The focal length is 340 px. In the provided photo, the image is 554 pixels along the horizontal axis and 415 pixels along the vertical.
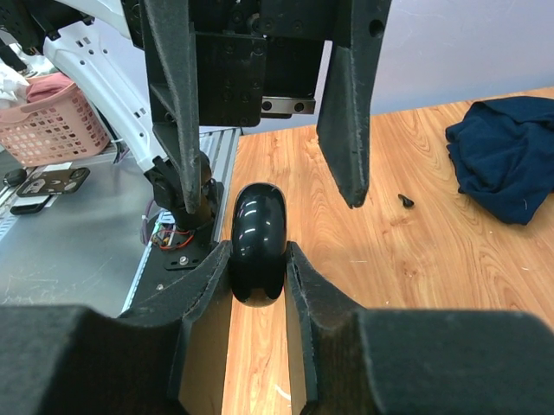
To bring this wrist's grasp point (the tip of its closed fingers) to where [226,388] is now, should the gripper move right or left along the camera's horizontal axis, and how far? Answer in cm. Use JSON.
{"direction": "left", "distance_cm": 4.8}

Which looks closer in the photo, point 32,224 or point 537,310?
point 537,310

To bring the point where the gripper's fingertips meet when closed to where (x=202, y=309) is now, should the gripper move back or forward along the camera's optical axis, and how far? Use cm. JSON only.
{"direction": "back", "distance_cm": 7.1}

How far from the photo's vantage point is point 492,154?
0.493 metres

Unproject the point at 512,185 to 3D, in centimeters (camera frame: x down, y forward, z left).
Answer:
(-2.6, 43.8, -31.4)

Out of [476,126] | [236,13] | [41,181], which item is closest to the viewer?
[236,13]

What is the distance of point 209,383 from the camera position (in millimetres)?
87

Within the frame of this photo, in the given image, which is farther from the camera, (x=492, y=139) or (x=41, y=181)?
(x=41, y=181)

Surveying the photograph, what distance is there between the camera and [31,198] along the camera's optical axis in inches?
28.87

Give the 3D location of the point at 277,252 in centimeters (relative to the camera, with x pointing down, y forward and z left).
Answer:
(1.6, 11.6, -0.1)

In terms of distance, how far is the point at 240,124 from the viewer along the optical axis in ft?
0.636

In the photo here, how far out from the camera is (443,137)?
2.066 ft

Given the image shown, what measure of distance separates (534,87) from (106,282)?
91.5 centimetres

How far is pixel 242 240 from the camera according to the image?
0.115 m

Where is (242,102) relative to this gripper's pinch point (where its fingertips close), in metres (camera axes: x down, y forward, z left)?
(-0.076, 0.037, 0.011)

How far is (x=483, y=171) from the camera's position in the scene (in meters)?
0.467

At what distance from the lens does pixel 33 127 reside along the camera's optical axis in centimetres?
76.5

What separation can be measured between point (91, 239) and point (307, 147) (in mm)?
449

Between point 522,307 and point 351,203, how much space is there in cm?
35.9

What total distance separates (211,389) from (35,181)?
86.6 cm

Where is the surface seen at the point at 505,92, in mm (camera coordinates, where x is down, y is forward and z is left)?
(-242, 716, -498)

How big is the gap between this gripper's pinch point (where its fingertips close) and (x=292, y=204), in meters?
0.430

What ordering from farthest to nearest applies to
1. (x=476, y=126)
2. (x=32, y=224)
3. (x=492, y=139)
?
(x=32, y=224) > (x=476, y=126) > (x=492, y=139)

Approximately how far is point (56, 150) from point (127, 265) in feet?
1.502

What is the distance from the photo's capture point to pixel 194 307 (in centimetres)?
7.8

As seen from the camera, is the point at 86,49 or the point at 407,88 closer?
the point at 86,49

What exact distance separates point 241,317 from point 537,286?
35.9 centimetres
